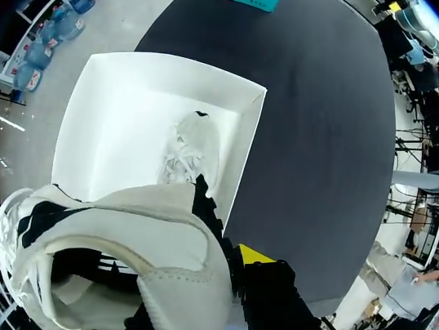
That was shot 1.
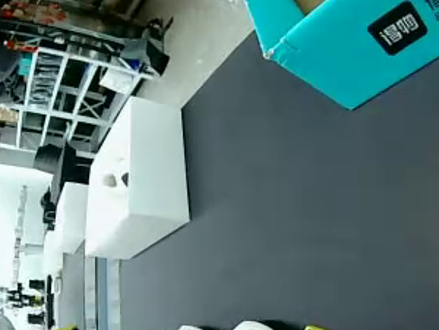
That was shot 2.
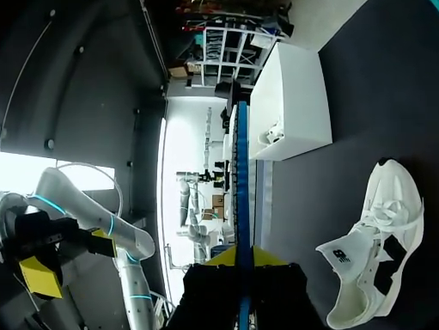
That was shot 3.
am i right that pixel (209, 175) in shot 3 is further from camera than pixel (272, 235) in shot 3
Yes.
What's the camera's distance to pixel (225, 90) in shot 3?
Approximately 412 cm.
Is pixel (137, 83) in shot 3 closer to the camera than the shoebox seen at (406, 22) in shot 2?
No.
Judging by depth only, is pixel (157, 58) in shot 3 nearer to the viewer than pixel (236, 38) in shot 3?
No.
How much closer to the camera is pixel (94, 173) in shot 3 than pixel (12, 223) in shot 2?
197 cm.
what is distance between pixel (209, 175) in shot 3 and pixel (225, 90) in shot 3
Approximately 306 cm.
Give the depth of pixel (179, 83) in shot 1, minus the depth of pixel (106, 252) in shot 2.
-50 cm.
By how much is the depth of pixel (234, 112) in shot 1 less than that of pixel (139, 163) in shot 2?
27 cm.
